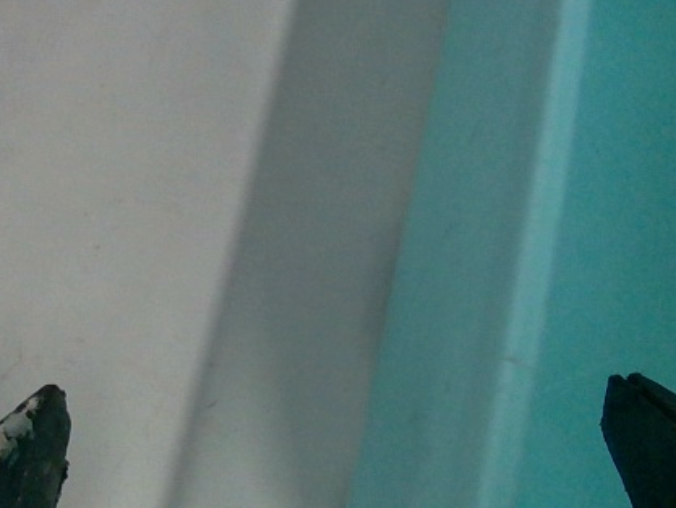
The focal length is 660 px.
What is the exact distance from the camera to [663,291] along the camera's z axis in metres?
0.172

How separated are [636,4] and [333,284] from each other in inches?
4.58

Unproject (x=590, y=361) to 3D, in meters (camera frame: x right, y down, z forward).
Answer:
(0.060, 0.026, 0.162)

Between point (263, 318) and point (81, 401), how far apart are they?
0.046 m

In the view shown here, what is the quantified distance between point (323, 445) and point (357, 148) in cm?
7.5

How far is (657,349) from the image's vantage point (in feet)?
0.549

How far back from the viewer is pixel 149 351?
0.150m

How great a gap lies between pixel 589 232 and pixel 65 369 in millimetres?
132

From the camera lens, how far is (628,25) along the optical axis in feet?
0.615

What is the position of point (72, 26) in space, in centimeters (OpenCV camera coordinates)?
(-7.1, -6.1, 17.0)

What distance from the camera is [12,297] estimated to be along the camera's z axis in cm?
15.4

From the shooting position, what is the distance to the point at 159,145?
173mm

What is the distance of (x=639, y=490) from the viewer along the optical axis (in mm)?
95

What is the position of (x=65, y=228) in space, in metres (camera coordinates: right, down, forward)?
(-0.067, -0.006, 0.157)

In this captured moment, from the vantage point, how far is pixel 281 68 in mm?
181

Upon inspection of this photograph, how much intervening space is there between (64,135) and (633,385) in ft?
0.429

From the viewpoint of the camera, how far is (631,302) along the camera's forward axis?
0.169 meters

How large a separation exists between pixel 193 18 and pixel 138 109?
0.029 m
